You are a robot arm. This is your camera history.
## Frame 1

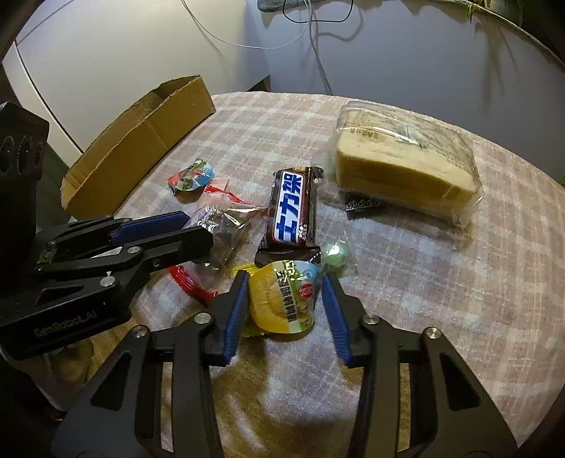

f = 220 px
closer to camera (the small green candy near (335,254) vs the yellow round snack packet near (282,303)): yellow round snack packet
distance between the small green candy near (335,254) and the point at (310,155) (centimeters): 9.7
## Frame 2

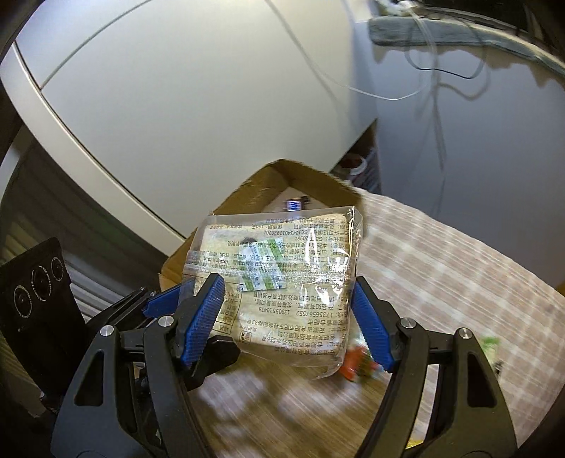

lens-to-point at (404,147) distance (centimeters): 59.8
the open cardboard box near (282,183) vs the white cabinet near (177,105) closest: white cabinet
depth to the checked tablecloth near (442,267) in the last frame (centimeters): 19.1
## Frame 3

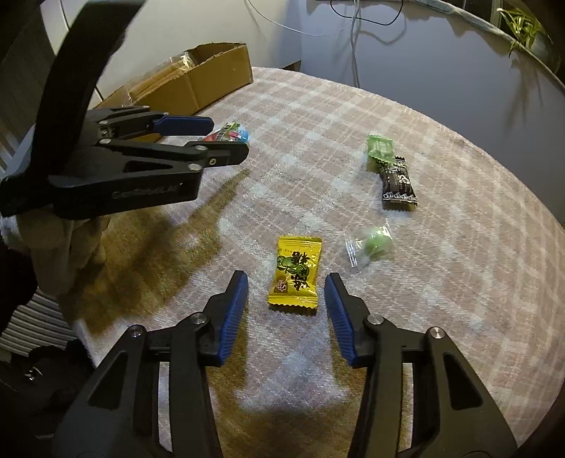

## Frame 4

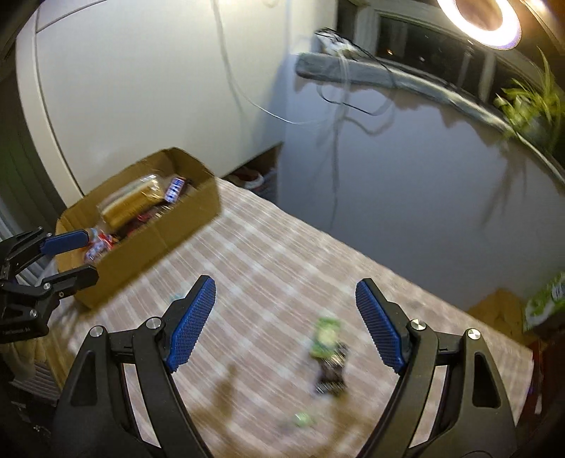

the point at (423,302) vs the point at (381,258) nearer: point at (423,302)
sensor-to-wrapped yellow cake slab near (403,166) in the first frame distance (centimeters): 11.2
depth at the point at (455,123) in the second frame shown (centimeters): 39.1
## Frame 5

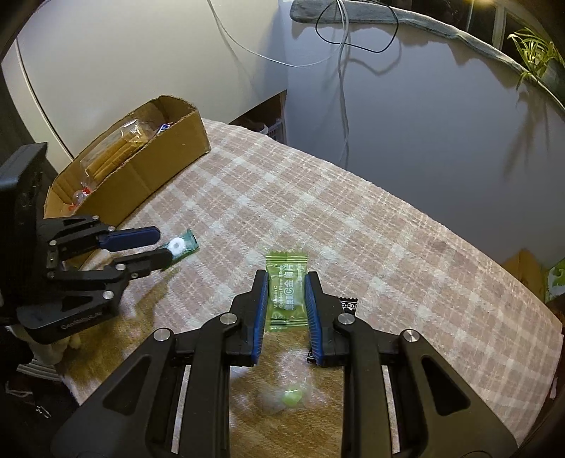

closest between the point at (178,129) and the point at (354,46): point at (178,129)
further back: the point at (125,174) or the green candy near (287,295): point at (125,174)
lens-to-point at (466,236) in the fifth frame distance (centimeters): 52.7
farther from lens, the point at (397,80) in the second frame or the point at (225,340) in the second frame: point at (397,80) in the second frame
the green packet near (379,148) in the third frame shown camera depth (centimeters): 17.1
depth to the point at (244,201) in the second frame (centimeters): 32.6
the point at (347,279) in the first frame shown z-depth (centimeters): 12.4
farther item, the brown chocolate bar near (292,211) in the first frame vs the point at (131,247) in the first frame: brown chocolate bar near (292,211) in the first frame
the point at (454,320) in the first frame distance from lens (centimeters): 9.1
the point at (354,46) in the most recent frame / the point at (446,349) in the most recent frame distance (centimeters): 60.9
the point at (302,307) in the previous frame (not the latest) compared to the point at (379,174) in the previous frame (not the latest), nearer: point at (302,307) in the previous frame (not the latest)
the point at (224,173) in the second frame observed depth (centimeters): 34.9
